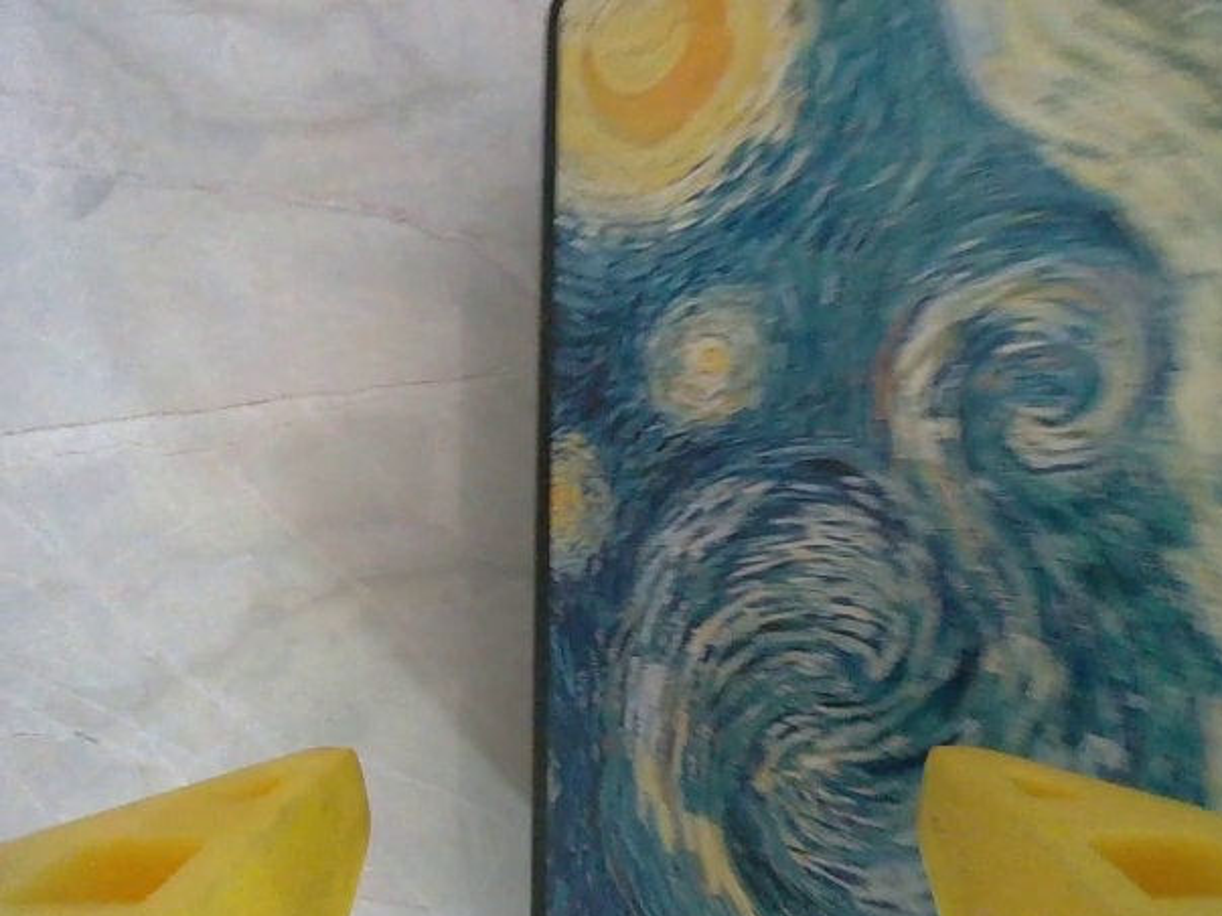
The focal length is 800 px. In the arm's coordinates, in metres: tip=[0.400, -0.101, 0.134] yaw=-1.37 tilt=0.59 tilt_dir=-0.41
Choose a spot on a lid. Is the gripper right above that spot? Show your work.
Lid: pixel (872, 509)
Going straight down, the gripper lands at: (483, 643)
Error right in the image ≈ 0.037 m
Error up in the image ≈ 0.032 m
Image right, in the arm's axes = (cos(yaw), sin(yaw)) = (cos(-1.37), sin(-1.37)) = (0.199, -0.980)
Image up, in the arm's axes = (-sin(yaw), cos(yaw)) = (0.980, 0.199)
Move = error right × image right + error up × image up = 0.037 × (0.199, -0.980) + 0.032 × (0.980, 0.199) = (0.039, -0.030) m
Target = tip + move = (0.400, -0.101) + (0.039, -0.030) = (0.439, -0.131) m
Distance to move = √(0.039² + (-0.030)²) = 0.049 m
Lined up (within 0.02 m)? 0.049 ≥ 0.02, so no
